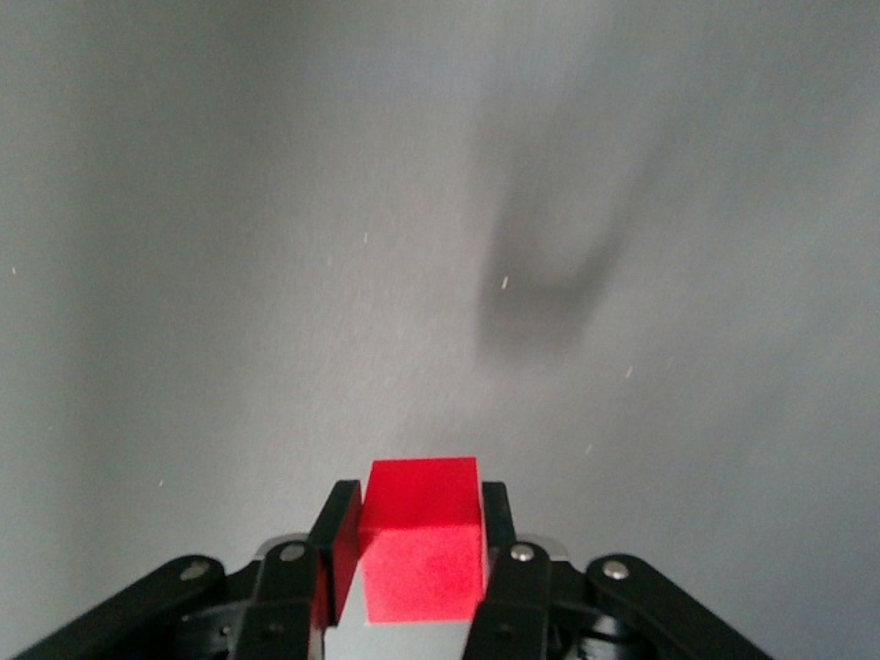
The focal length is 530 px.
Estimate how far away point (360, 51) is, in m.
0.201
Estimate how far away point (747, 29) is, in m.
0.184
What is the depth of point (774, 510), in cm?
25.0
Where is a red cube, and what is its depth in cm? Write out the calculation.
Position in the image: (420, 532)
Endpoints: (419, 460), (424, 621)
Size in pixels = sqrt((424 - 419)**2 + (621 - 460)**2) = 161 px
Real size ~ 4.5 cm
Depth = focal length * real size / size in pixels = 530 * 4.5 / 161 = 14.8 cm
